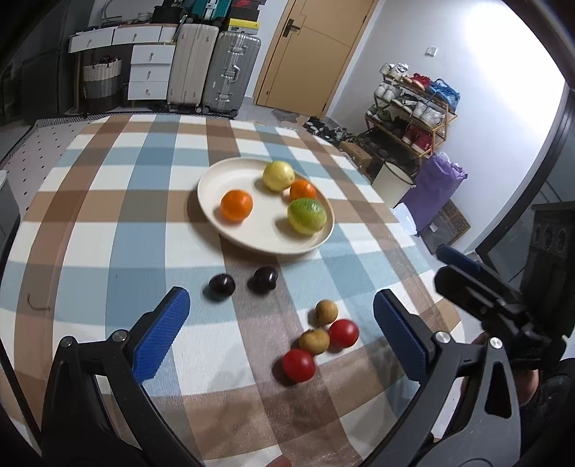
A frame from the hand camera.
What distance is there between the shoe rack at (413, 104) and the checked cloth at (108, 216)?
Going straight from the shoe rack at (413, 104) to the checked cloth at (108, 216) covers 174.0 centimeters.
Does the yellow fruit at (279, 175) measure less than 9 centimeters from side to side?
Yep.
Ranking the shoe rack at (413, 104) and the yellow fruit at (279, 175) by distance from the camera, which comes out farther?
Of the shoe rack at (413, 104) and the yellow fruit at (279, 175), the one with the larger depth is the shoe rack.
